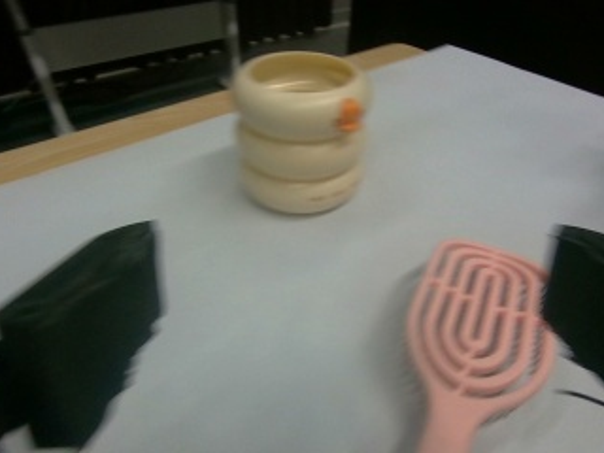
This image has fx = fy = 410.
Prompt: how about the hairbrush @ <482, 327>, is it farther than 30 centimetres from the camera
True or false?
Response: False.

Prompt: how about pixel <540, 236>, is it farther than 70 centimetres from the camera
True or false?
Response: False.

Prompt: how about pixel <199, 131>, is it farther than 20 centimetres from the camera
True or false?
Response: True.

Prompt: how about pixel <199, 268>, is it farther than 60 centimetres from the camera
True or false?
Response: False.

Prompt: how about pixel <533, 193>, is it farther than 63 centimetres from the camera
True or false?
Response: False.

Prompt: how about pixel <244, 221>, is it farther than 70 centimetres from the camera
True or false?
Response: False.

